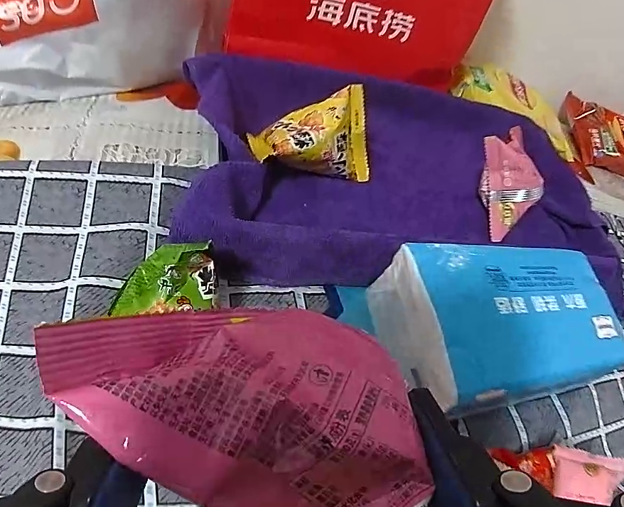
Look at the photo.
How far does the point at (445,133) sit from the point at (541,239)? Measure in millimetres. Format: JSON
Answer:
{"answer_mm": 141}
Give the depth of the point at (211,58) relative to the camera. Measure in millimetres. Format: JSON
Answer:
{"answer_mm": 326}
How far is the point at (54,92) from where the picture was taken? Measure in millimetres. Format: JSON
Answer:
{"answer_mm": 310}
